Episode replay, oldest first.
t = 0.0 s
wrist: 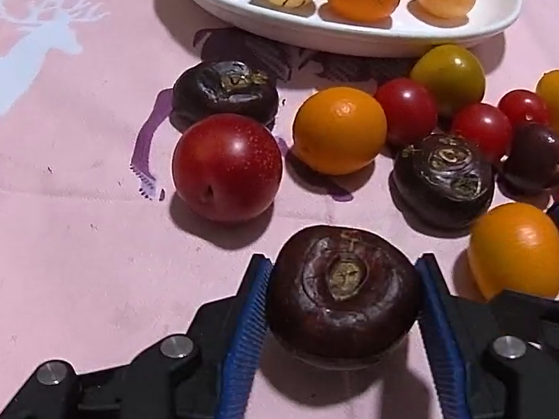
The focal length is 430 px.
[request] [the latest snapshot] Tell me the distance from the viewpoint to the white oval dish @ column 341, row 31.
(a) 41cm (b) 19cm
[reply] b
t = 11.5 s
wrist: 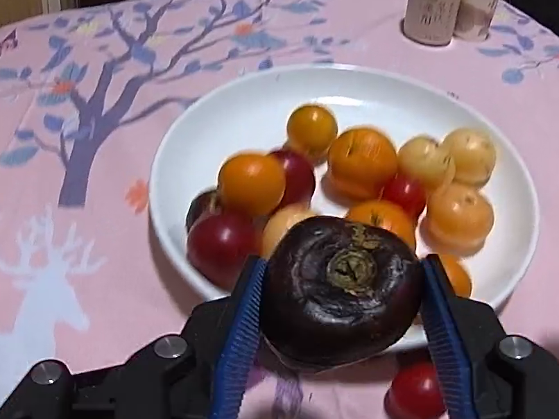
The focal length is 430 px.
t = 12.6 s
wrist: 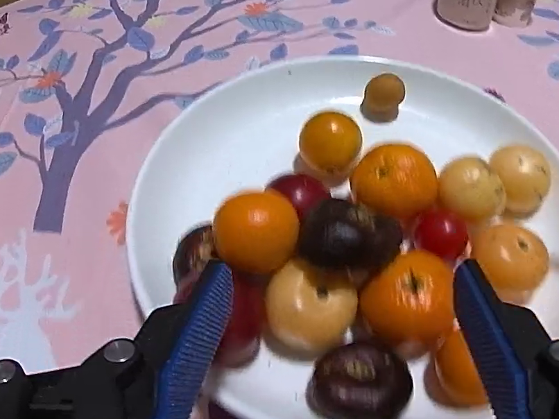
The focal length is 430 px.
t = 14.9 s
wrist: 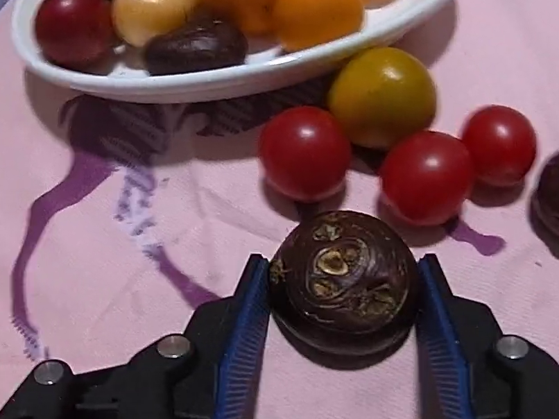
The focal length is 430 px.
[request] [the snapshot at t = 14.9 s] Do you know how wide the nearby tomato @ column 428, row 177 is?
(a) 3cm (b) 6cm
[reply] a
